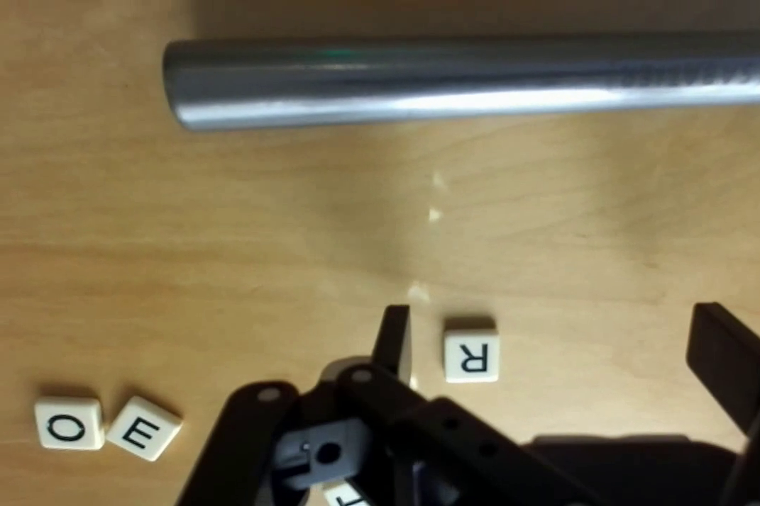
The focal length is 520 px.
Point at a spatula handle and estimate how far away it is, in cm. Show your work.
Location: (487, 79)
Opposite edges: (534, 36), (535, 111)
Size in the image = √((535 - 534)² + (111 - 36)²) = 75 px
Physical size ≈ 1.8 cm
Depth = focal length × physical size / size in the image = 520 × 1.8 / 75 = 12.5 cm
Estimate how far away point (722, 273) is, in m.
0.174
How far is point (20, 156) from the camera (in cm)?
14.5
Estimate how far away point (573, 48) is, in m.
0.127
